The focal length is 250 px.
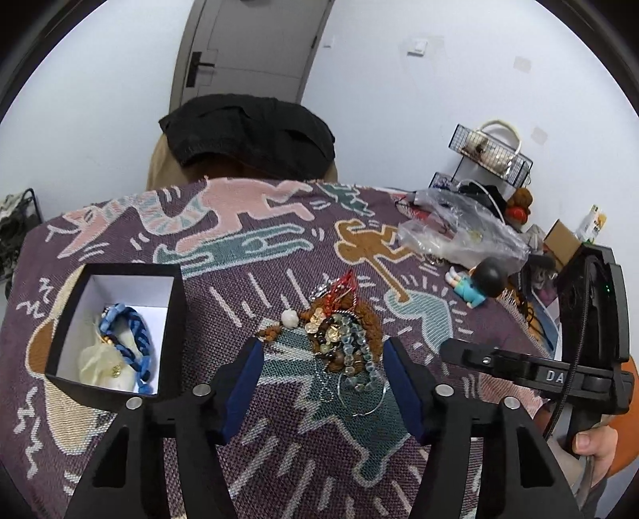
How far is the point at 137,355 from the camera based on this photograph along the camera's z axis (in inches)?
6.18

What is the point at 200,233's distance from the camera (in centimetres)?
30.4

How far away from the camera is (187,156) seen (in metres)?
0.415

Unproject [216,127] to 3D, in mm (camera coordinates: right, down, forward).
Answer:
(-239, -342, 446)

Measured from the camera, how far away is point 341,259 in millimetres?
343

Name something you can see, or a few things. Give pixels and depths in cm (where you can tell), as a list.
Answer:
- patterned cloth (248, 288): 26.0 cm
- blue chain bracelet (132, 339)

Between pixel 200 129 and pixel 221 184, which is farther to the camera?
pixel 200 129

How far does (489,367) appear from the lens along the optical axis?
12.9cm

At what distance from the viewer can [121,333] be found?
162 millimetres

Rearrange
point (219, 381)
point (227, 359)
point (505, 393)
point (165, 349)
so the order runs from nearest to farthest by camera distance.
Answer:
point (219, 381)
point (165, 349)
point (227, 359)
point (505, 393)

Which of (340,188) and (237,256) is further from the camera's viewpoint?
(340,188)

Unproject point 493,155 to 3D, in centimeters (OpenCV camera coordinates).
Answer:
(52.4, -37.2, 54.9)

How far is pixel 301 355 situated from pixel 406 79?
117.4 cm

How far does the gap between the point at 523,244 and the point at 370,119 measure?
98.8 cm

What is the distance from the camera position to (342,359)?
8.08 inches

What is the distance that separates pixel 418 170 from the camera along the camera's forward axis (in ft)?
2.963

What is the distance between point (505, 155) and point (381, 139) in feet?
2.038
